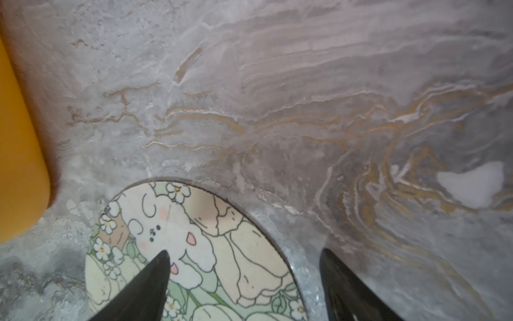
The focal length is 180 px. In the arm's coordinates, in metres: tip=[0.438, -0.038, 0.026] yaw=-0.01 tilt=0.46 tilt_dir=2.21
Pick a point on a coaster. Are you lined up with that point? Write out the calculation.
Coaster: at (232, 280)
Spot straight below the gripper: (255, 245)
Error right in the picture ~ -0.015 m
Error up in the picture ~ -0.025 m
Picture right, in the arm's axes = (cos(yaw), sin(yaw)) = (cos(-0.01), sin(-0.01)) = (1.000, -0.010)
Picture up, in the arm's axes = (-sin(yaw), cos(yaw)) = (0.010, 1.000)
Move = error right * picture right + error up * picture up = -0.015 * (1.000, -0.010) + (-0.025) * (0.010, 1.000) = (-0.015, -0.025) m
Goal = tip + move = (0.438, -0.038) + (-0.015, -0.025) = (0.423, -0.063) m
Length of the move = sqrt((-0.015)**2 + (-0.025)**2) = 0.029 m
Lined up (within 0.02 m)? 0.029 >= 0.02, so no
